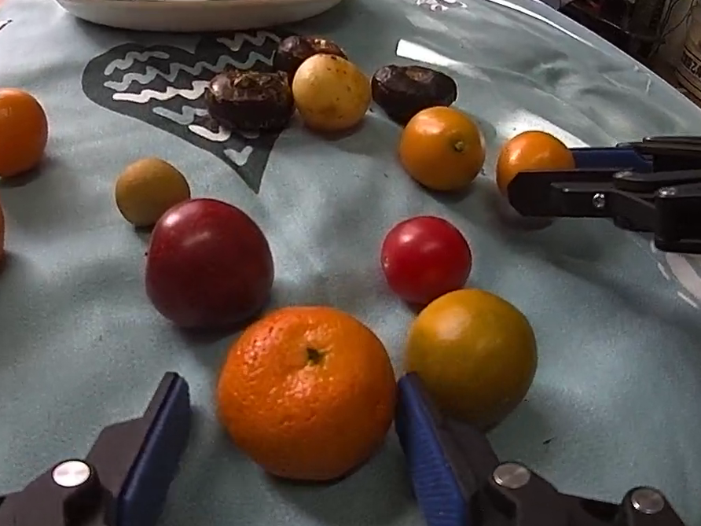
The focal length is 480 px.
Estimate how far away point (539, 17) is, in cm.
42.6
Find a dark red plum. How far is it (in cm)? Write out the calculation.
Pixel: (208, 263)
Opposite edges: (209, 198), (209, 331)
Apparent size = 331 - 198 = 133 px
Actual size ≈ 3.8 cm
Distance = focal length × actual size / apparent size = 480 × 3.8 / 133 = 13.7 cm
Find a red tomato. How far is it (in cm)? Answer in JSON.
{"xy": [426, 261], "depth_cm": 14.9}
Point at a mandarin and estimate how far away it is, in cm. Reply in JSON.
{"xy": [306, 393], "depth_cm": 10.3}
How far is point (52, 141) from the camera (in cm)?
20.9
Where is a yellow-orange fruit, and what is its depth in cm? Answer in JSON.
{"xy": [471, 355], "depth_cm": 11.1}
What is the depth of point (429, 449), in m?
0.09
